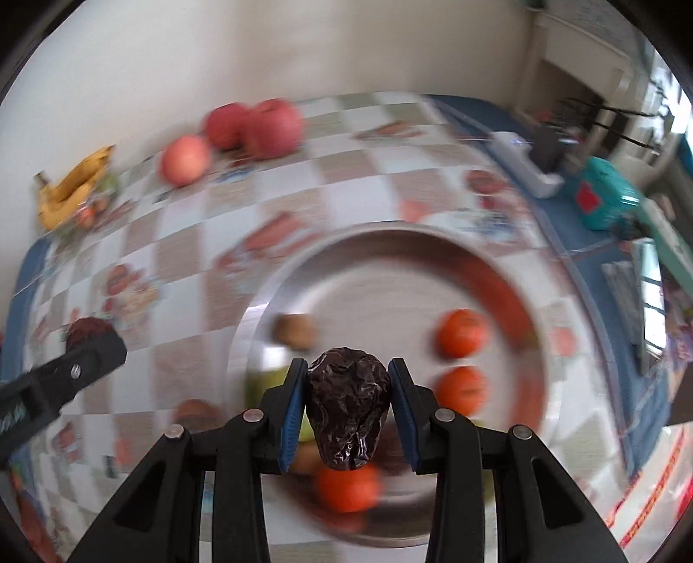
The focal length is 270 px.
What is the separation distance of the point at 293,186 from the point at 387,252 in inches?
5.09

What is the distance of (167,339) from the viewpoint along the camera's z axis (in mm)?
201

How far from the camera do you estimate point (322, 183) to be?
25.7cm

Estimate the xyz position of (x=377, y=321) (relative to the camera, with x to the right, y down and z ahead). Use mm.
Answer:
(24, 18, 204)

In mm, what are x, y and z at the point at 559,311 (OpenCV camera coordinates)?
(207, 13, 195)

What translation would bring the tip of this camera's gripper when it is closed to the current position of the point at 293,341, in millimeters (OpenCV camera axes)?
(-37, -6, 53)

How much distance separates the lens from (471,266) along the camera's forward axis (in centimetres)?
19.6

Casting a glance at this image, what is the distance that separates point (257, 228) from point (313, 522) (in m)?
0.244

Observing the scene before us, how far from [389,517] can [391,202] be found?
0.866 ft

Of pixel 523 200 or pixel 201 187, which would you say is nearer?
pixel 523 200

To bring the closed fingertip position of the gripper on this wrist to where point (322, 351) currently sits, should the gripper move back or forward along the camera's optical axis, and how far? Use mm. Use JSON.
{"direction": "forward", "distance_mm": 66}

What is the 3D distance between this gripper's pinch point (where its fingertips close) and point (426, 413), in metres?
0.057

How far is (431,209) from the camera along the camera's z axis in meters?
0.242

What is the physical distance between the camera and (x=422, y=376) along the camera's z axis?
185mm

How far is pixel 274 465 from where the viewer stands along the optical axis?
0.062m

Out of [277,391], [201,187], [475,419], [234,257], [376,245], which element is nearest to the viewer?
[277,391]

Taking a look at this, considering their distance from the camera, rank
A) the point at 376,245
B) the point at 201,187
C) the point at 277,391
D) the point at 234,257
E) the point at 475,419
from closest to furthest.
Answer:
1. the point at 277,391
2. the point at 475,419
3. the point at 376,245
4. the point at 234,257
5. the point at 201,187

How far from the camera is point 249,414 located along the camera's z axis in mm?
75

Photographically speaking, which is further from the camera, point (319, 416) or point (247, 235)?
point (247, 235)

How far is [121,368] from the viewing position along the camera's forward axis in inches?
7.41

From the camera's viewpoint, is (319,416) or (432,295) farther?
(432,295)

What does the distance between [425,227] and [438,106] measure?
31.9cm

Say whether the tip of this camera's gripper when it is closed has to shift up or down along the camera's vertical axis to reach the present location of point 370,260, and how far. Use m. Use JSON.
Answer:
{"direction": "up", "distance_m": 0.066}

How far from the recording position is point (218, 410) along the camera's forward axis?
17.6 centimetres

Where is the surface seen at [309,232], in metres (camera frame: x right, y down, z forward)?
(-0.033, -0.059, 0.234)

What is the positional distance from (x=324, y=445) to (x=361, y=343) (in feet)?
0.351

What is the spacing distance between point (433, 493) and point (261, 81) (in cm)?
55.3
